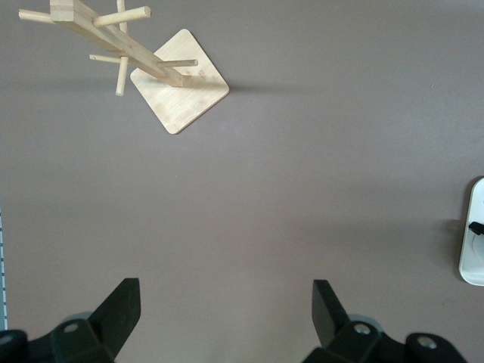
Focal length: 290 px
<question>Measure the gap from the fingertips to the wooden peg at <24, 14>. (in mm) Number only.</question>
<answer>361</answer>
